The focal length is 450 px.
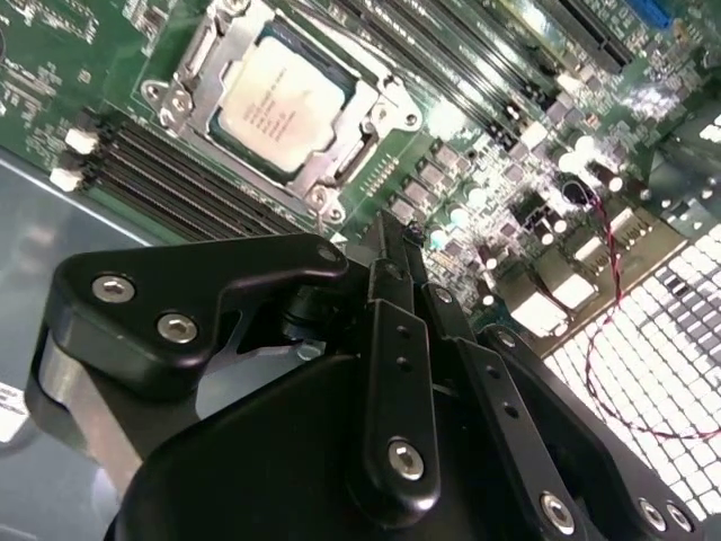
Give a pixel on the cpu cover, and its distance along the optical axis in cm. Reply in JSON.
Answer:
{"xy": [377, 133], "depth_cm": 19.0}

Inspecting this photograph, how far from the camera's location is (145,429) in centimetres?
6.5

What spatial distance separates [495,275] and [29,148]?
0.23 meters

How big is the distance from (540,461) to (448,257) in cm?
15.9

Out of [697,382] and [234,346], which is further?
[697,382]

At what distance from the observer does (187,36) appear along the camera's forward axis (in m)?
0.17

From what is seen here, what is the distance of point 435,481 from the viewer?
0.06 meters

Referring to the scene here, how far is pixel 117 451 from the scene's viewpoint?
2.54 inches

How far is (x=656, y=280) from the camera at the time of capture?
18.6cm

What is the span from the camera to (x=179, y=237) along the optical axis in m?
0.22

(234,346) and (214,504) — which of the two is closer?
(214,504)

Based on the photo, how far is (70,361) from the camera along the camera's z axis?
0.228 feet

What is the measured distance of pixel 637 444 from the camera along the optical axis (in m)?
0.16

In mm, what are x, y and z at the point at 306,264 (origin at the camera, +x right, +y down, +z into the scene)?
(-12, -1, 102)

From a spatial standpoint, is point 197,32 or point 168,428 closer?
point 168,428

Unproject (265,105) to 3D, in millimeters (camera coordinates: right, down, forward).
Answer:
(-38, -66, 181)

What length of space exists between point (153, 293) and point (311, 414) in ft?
0.11
